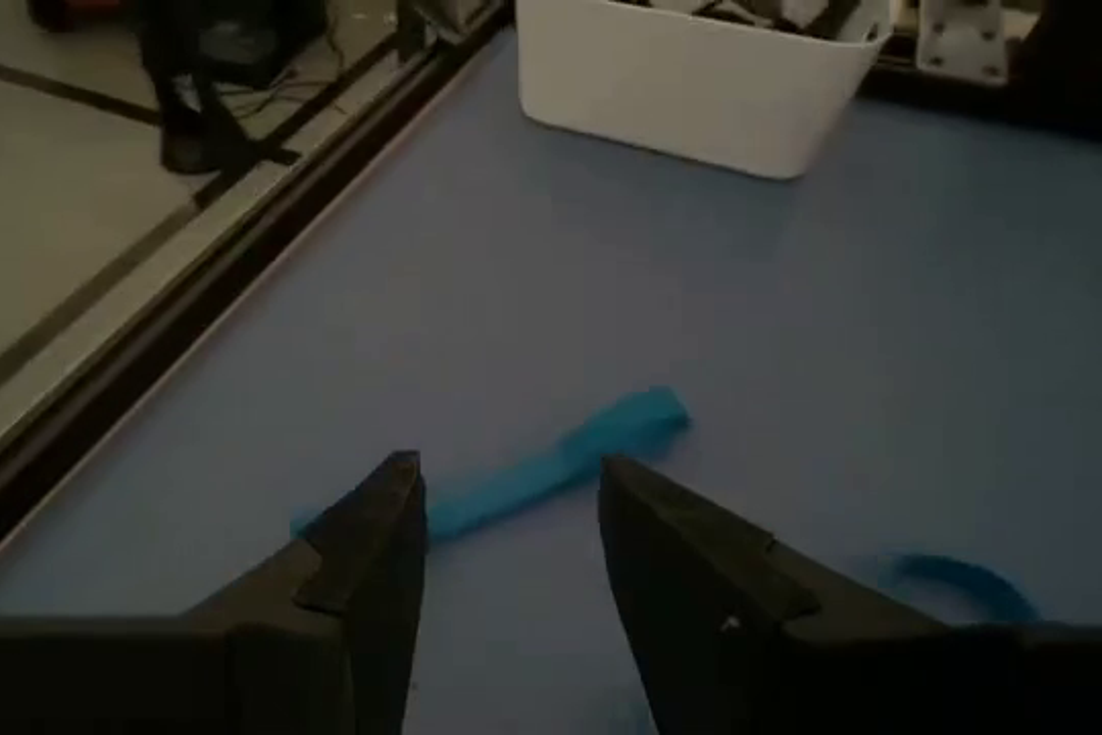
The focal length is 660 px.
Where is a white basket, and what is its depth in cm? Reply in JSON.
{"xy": [709, 90], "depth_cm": 35.5}
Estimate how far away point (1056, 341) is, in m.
0.29
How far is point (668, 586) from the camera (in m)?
0.08
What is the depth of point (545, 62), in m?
0.39
